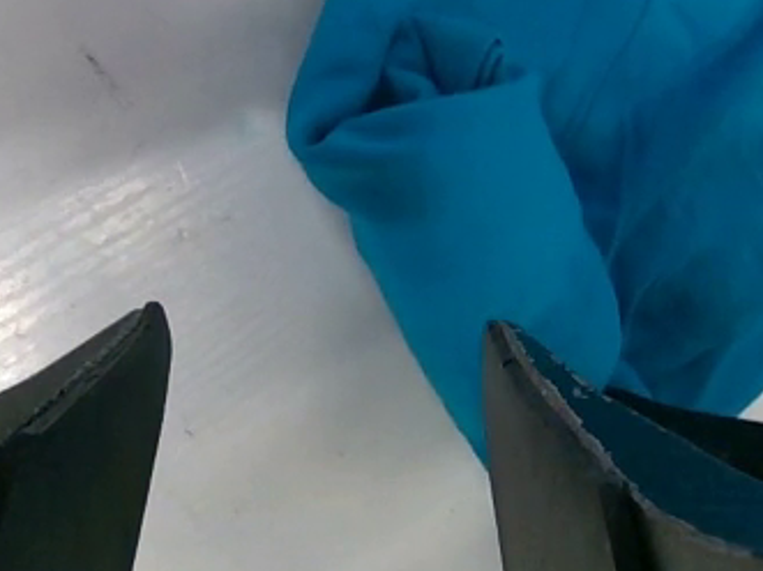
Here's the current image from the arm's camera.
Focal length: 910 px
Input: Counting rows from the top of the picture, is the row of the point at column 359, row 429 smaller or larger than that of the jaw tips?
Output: Larger
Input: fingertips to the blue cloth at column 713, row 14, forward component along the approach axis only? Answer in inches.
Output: 4.9 in
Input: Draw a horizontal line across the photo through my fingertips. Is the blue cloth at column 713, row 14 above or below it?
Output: Above
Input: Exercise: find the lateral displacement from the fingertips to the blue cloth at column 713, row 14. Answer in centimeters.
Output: Right 10.3 cm
